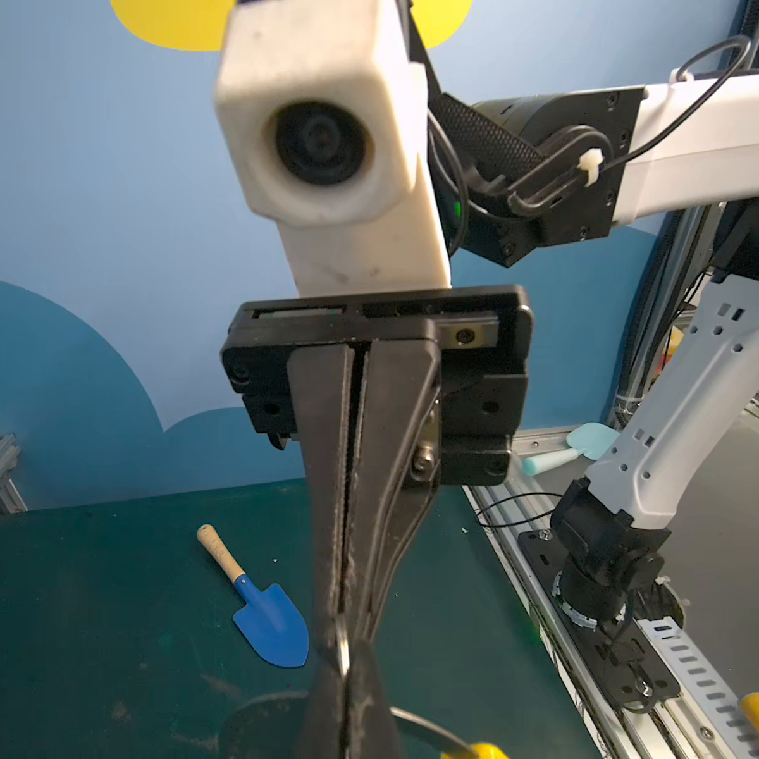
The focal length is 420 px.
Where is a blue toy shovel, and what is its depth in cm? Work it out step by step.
Position in the image: (269, 620)
Opposite edges: (200, 528), (302, 665)
Span in the image = √((302 - 200)² + (665 - 528)²) = 171 px
Real span ≈ 20.1 cm
Distance = focal length · real span / span in the image = 420 · 20.1 / 171 = 49.4 cm
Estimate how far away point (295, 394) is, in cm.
13.0
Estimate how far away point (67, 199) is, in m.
0.466
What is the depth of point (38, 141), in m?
0.439
